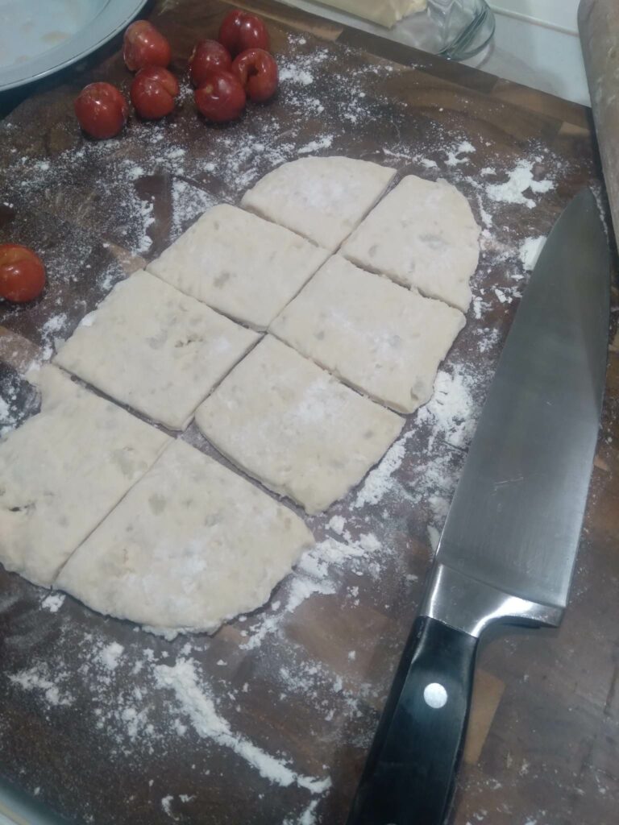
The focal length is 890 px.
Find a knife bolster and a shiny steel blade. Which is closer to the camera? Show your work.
Knife bolster: at (479, 604), depth: about 33.1 cm
Shiny steel blade: at (539, 424), depth: about 36.8 cm
Comparison: 33.1 < 36.8
Closer to the camera: knife bolster
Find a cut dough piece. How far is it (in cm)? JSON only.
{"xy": [185, 547], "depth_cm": 35.9}
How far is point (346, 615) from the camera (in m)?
0.35
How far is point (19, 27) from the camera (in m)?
0.54
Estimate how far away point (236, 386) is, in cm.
39.0
